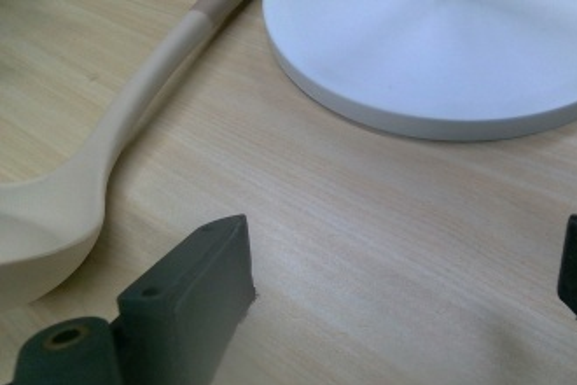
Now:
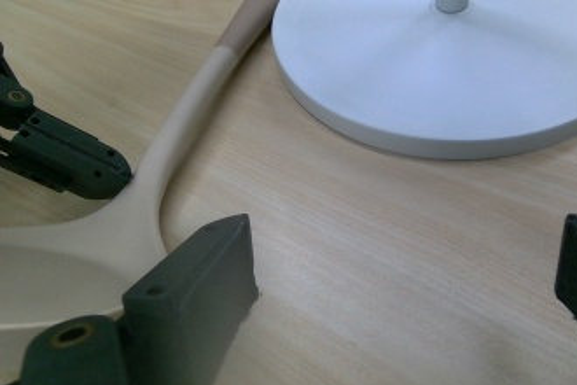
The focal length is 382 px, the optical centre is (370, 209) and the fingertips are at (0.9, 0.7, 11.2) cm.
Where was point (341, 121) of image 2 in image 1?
[333, 98]
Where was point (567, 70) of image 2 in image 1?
[572, 50]
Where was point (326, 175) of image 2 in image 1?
[317, 155]
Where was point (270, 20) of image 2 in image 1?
out of view
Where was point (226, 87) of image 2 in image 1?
[200, 56]
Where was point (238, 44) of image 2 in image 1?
[214, 10]
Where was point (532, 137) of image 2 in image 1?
[535, 118]
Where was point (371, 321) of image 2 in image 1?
[364, 310]
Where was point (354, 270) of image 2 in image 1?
[346, 256]
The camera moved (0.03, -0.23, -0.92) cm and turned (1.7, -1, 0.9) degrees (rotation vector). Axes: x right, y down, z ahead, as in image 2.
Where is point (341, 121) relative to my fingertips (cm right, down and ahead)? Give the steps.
In image 1: (333, 98)
Lens distortion: small
Corrected for the turn = (333, 98) rotated by (-1.7, 1, -0.9) degrees = (338, 111)
Parallax in y = 111 − 121 = -10 px
Pixels from centre = 111 − 209 = -98 px
Depth = (focal length × move down − pixels from centre × move ahead) ÷ parallax = (382 × (-0.23) − (-98) × (-0.92)) ÷ (-10) = (-87.86 − 90.16) ÷ (-10) = -178.02 ÷ (-10) = 17.8 cm
Right of the camera = (x − centre x) × depth ÷ focal length = (341 − 370) × 17.8 ÷ 382 = -1.4 cm
Down from the camera = (y − centre y) × depth ÷ focal length = (121 − 209) × 17.8 ÷ 382 = -4.1 cm
Offset = (right, down, depth) − fingertips = (-1.4, -4.1, 17.8) − (0.9, 0.7, 11.2) = (-2.3, -4.8, 6.6) cm
Between the fingers? no
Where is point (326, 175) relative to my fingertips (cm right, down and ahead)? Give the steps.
In image 1: (317, 155)
Lens distortion: small
Corrected for the turn = (317, 155) rotated by (-1.7, 1, -0.9) degrees = (323, 167)
Parallax in y = 167 − 175 = -8 px, too small to triangulate
Depth by eye ≈ 17.7 cm
Right of the camera = (x − centre x) × depth ÷ focal length = (326 − 370) × 17.7 ÷ 382 = -2.0 cm
Down from the camera = (y − centre y) × depth ÷ focal length = (175 − 209) × 17.7 ÷ 382 = -1.6 cm
Offset = (right, down, depth) − fingertips = (-2.0, -1.6, 17.7) − (0.9, 0.7, 11.2) = (-2.9, -2.3, 6.5) cm
Between the fingers? no
